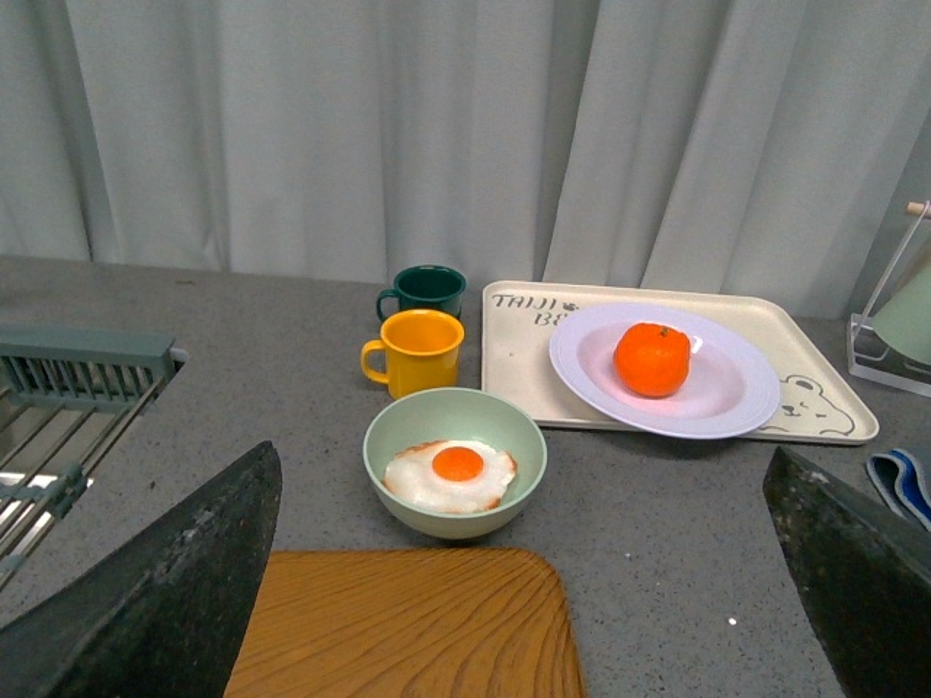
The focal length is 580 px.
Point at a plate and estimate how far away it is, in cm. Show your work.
Pixel: (729, 393)
Edges: (551, 342), (779, 399)
Apparent size = √((779 − 551)² + (399 − 342)²) = 235 px
Physical size ≈ 22.7 cm
Distance from the camera = focal length × physical size / apparent size = 580 × 22.7 / 235 = 56.0 cm
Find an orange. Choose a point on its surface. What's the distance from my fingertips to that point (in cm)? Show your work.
Where the fingertips would meet: pixel (523, 462), depth ≈ 10.2 cm
Orange: pixel (650, 352), depth ≈ 54.7 cm
Ahead = object depth − fingertip depth = 54.7 − 10.2 = 44.5 cm
Right of the fingertips ≈ 16.5 cm
Down from the fingertips ≈ -2.3 cm
Distance = √(ahead² + right² + down²) = √(44.5² + 16.5² + (-2.3)²) = 47.5 cm
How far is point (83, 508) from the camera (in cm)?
43.2
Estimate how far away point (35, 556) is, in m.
0.396
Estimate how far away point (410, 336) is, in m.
0.556
